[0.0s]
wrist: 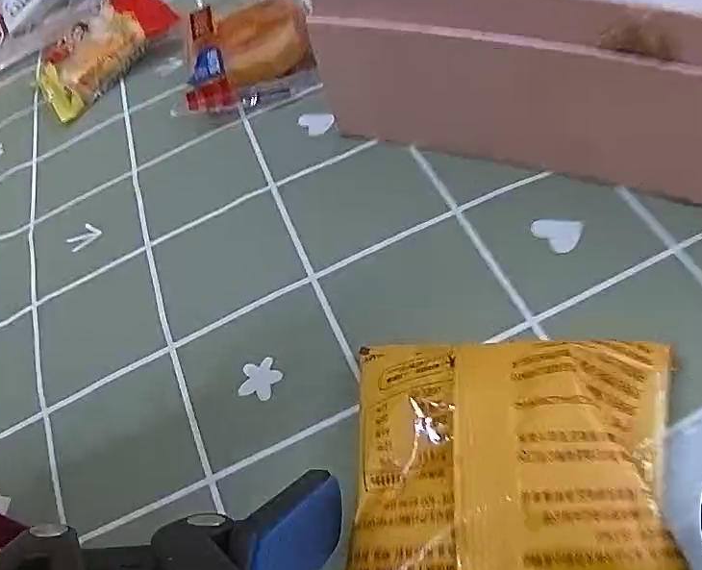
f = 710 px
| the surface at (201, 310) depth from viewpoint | 22.9 cm |
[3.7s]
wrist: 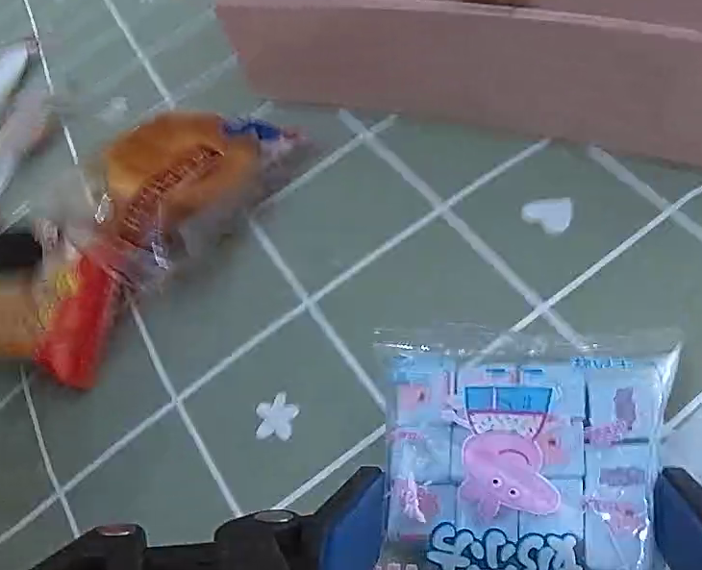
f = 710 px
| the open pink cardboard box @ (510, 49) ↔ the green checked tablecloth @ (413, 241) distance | 6.5 cm |
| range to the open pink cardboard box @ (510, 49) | 20.2 cm |
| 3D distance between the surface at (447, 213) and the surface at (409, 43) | 5.7 cm |
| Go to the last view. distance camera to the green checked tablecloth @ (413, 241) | 21.8 cm |
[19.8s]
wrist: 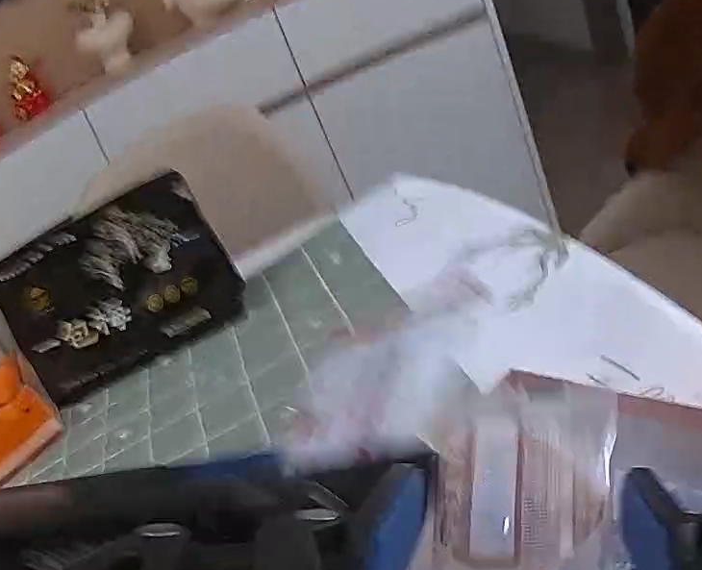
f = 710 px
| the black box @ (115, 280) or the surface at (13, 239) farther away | the surface at (13, 239) |
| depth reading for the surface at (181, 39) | 141.7 cm |
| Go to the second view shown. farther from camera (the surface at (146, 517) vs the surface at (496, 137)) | the surface at (496, 137) |
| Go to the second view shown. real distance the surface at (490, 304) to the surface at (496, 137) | 6.5 cm |
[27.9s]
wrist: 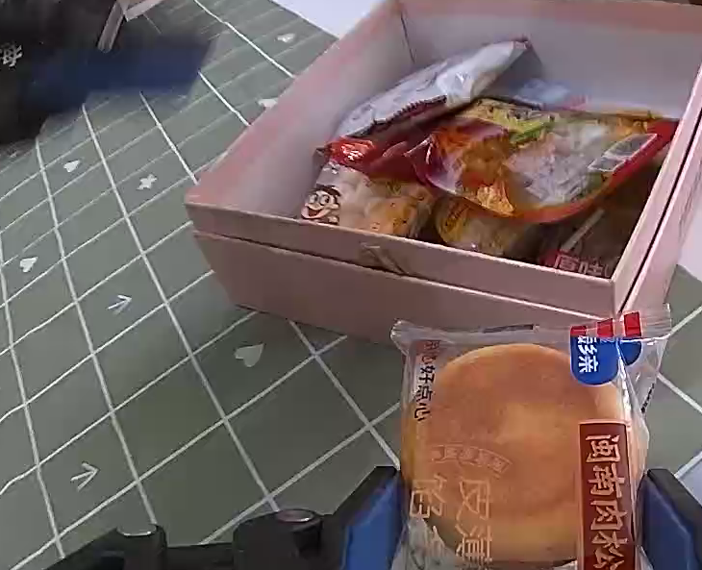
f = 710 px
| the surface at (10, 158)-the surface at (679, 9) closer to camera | the surface at (679, 9) |
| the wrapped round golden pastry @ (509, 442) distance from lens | 12.9 cm |
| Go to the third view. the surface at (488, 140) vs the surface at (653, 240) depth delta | 49.2 cm |
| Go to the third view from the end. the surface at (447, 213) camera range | 22.1 cm |
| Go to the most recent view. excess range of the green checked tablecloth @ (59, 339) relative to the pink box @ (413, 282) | 13.3 cm |
